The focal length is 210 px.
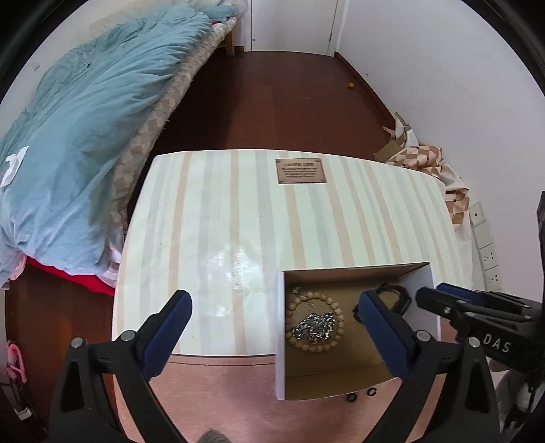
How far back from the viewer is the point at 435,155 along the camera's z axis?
57.9 centimetres

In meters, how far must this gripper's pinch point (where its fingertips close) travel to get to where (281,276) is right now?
0.048

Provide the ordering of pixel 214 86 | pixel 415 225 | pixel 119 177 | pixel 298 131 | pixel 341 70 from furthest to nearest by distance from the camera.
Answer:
pixel 341 70
pixel 214 86
pixel 298 131
pixel 119 177
pixel 415 225

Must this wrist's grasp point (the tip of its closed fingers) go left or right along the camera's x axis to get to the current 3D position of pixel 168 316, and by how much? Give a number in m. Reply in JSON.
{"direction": "left", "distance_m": 0.048}

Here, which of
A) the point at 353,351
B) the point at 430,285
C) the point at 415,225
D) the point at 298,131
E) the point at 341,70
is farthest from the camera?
the point at 341,70

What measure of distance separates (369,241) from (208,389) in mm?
288

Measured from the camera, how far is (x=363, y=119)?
1106mm

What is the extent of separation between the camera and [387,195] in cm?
30.9

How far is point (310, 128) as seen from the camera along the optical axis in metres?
1.020

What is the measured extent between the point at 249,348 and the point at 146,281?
6.24 inches

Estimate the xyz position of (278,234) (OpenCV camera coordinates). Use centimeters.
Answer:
(0.6, 0.4, 27.2)

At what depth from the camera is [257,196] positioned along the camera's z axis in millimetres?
294

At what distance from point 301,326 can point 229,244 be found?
5.30 inches

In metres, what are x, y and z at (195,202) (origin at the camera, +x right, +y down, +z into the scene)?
(-0.113, -0.041, 0.285)

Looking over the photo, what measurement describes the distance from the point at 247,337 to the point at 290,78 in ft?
5.457

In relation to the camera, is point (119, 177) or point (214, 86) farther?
point (214, 86)

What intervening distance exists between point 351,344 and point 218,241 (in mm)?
214

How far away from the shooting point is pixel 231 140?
37.75 inches

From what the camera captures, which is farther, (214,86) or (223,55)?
(223,55)

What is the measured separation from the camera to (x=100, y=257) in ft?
0.828

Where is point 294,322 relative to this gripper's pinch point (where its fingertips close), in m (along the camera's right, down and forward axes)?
(0.024, 0.072, 0.095)

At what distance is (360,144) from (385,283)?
1.004 m

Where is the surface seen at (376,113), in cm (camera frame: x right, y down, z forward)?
(71.2, -81.6, 115.7)

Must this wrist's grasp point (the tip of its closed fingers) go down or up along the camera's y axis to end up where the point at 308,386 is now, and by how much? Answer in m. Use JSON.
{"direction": "down", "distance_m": 0.123}

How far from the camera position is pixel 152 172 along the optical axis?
304 millimetres

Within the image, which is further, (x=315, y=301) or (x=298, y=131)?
(x=298, y=131)

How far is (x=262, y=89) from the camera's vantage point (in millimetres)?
1176
